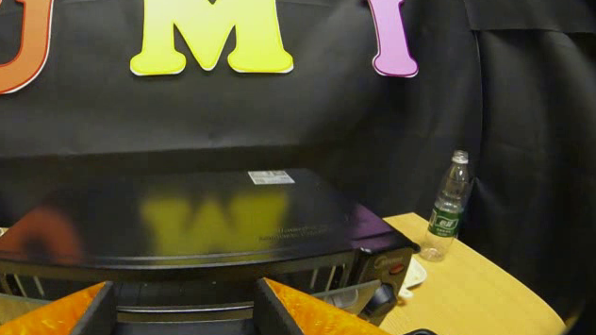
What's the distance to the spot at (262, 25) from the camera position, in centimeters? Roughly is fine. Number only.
54
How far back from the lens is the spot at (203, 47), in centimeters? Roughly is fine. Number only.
50
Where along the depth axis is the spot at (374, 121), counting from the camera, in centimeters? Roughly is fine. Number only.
67
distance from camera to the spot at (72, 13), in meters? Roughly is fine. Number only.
0.38
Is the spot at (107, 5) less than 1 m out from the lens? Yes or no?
yes
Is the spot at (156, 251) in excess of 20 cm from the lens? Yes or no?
no
